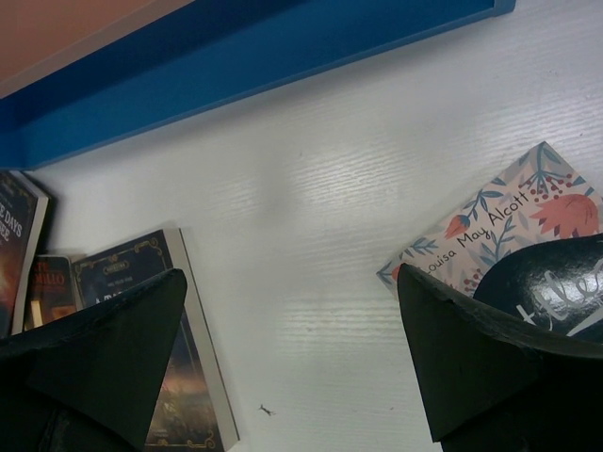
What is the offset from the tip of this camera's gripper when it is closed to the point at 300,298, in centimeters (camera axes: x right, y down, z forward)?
(0.3, 3.8, 15.9)

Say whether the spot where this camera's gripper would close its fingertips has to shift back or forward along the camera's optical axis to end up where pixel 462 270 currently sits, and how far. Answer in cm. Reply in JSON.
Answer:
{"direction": "forward", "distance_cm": 8.3}

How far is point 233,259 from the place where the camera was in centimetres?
33.2

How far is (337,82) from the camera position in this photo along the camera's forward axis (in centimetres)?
27.9

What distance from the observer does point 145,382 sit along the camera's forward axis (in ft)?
0.366

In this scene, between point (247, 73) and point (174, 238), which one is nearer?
point (247, 73)

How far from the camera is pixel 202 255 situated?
1.135 feet

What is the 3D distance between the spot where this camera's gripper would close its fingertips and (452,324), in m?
0.069

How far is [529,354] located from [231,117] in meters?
0.300

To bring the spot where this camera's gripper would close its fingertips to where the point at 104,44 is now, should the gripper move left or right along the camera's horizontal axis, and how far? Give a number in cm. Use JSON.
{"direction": "left", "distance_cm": 9.9}

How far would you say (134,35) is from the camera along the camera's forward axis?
34.8 cm

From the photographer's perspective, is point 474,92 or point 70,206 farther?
point 70,206

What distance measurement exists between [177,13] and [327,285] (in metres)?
0.271

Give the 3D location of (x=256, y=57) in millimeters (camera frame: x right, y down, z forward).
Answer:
(-37, -137, 297)

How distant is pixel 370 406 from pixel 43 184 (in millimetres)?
432

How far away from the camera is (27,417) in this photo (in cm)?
6.5

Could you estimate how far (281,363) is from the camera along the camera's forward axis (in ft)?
1.054

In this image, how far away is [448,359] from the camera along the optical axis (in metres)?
0.099

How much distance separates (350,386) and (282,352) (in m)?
0.064

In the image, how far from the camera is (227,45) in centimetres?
30.7

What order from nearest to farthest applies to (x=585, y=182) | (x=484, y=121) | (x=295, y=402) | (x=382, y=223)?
(x=585, y=182) → (x=484, y=121) → (x=382, y=223) → (x=295, y=402)

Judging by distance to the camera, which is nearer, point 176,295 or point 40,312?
point 176,295

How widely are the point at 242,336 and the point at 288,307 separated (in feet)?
0.188

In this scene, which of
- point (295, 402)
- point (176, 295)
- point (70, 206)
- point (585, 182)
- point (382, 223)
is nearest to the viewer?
point (176, 295)

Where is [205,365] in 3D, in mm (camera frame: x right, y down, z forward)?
(-88, 124, 335)

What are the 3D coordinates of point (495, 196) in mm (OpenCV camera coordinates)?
(114, -19, 219)

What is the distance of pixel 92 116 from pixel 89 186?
0.075 meters
